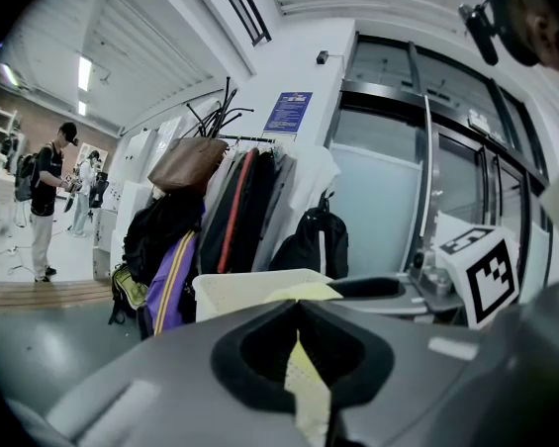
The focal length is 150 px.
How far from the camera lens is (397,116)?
1.08 meters

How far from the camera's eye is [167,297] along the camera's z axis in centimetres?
55.9

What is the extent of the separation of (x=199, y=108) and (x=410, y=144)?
5.817 ft

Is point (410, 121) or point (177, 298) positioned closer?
point (177, 298)

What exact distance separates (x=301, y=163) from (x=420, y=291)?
815 mm

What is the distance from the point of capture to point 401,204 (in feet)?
3.28

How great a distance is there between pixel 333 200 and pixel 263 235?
793mm

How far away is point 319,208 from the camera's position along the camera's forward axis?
0.69 metres

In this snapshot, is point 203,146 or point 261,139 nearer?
point 203,146

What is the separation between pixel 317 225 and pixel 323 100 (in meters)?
1.04

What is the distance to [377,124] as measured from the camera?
3.799ft

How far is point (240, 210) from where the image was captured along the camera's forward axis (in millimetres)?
681

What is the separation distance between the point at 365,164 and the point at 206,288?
141.6 cm

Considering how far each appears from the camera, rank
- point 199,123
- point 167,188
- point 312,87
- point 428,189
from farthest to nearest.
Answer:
point 312,87 → point 428,189 → point 199,123 → point 167,188

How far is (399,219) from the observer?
996mm

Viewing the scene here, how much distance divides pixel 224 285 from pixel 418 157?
5.690 feet

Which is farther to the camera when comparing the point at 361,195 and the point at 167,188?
the point at 361,195

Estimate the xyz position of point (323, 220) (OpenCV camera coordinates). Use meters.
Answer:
(0.211, -0.017, 0.702)

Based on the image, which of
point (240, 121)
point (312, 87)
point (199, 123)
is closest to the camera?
point (199, 123)

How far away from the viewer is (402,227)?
97.9cm

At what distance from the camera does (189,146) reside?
1.948 feet

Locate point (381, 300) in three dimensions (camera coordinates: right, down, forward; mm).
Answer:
(91, 71, 108)

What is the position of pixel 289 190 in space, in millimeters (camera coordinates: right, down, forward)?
(45, -154, 681)
